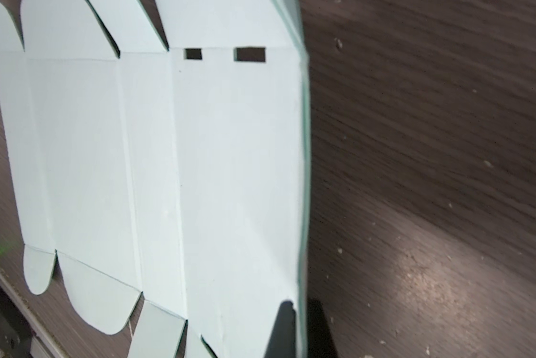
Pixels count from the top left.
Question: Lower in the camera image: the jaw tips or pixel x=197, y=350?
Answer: Pixel x=197, y=350

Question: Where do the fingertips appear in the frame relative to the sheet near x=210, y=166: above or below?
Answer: Below

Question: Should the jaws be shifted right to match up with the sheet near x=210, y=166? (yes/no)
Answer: No

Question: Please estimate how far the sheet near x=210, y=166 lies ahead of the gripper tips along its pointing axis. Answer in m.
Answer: 0.066 metres

